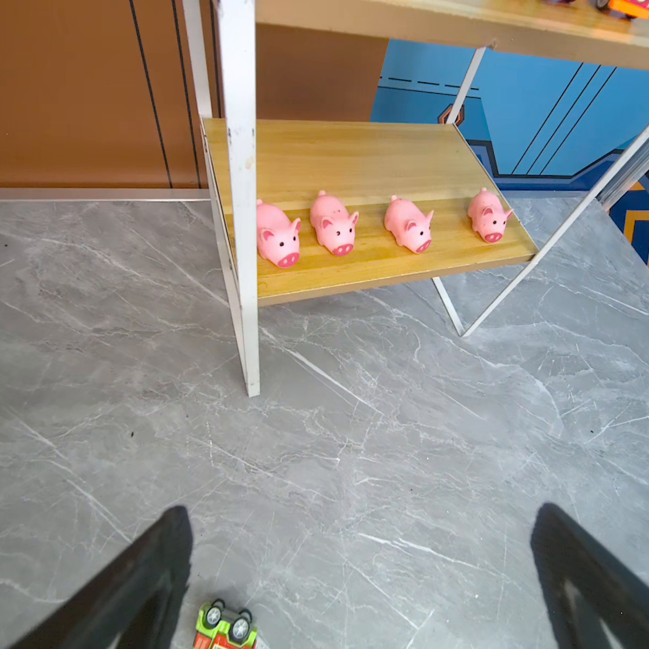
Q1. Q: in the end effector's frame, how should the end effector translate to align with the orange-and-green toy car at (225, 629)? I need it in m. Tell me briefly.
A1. I'd say 0.103 m left and 0.228 m down.

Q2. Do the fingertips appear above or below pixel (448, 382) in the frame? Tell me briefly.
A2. In the frame, the fingertips are below pixel (448, 382).

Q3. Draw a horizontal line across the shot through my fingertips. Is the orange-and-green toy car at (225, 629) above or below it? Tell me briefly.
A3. In the shot, the orange-and-green toy car at (225, 629) is below the fingertips.

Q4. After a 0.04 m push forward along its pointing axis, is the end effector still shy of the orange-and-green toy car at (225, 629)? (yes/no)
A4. yes

